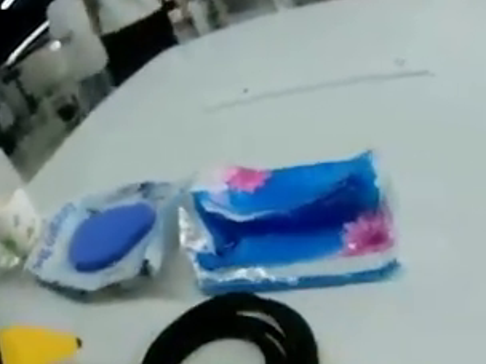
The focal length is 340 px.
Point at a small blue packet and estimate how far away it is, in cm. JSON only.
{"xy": [306, 225], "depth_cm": 20.8}
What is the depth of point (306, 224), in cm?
20.7
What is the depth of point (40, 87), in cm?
305.9
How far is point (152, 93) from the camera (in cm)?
60.4
